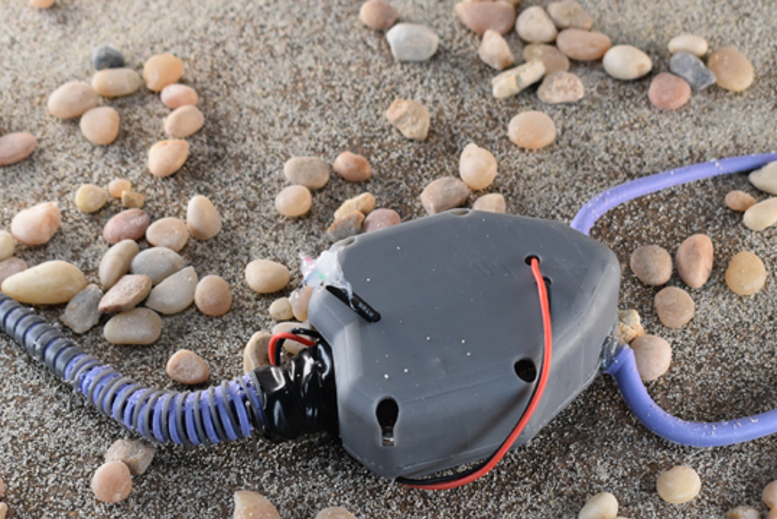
Comparing the red wire near column 532, row 402 with the purple cable near column 705, row 172, the nearer to the camera is the red wire.
Measured across, the gray plastic device comes to 4 centimeters.
